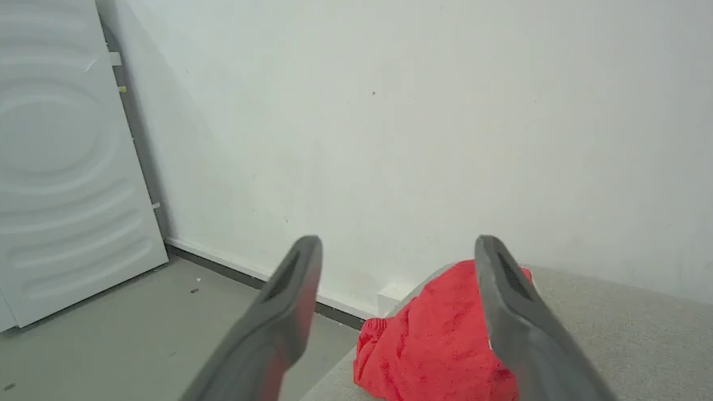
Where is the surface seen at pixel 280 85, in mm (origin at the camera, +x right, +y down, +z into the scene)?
(-158, -242, 850)

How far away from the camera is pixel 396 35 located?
0.635 meters

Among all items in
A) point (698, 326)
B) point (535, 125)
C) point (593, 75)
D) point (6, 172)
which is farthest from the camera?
point (6, 172)

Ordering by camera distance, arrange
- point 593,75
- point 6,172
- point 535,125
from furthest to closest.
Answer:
point 6,172, point 535,125, point 593,75

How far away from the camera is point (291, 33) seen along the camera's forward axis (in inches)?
30.57

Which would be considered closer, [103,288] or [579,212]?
[579,212]

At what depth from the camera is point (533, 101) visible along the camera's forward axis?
53.7cm

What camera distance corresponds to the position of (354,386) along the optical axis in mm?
363

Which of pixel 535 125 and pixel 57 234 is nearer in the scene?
pixel 535 125

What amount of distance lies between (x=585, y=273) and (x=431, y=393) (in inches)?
17.49

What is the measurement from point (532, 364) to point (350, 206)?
815 millimetres

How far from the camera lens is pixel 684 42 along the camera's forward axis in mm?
396

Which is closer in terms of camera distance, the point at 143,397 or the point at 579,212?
the point at 579,212

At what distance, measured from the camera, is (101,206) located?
4.133ft

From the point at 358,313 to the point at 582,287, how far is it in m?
0.682

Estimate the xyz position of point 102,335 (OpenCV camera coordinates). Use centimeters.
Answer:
(-72.8, 39.0, 122.7)

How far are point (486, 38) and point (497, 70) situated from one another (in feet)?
0.156

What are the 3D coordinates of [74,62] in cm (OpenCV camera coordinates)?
(-75.6, -37.4, 113.4)

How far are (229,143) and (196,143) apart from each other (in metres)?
0.168

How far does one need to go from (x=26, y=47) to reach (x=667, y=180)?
1.413m

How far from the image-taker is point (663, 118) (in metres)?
0.439

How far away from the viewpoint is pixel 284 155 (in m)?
0.938

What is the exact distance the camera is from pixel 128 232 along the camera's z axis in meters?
1.333
